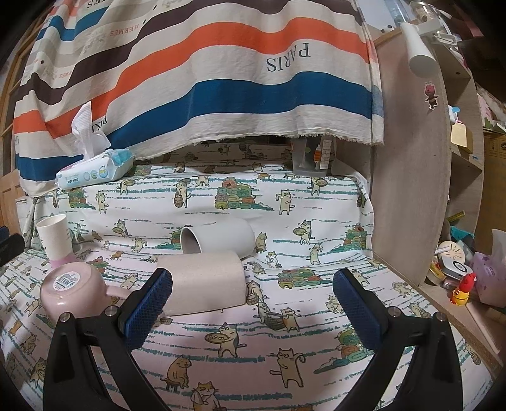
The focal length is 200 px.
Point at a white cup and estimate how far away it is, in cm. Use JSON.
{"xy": [231, 233], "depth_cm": 31.4}
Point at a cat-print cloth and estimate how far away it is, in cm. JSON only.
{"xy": [288, 348], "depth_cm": 17.0}
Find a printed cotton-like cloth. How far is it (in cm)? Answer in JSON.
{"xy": [169, 74], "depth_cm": 30.5}
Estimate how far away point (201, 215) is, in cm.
36.0
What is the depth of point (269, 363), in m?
0.150
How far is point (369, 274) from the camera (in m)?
0.297
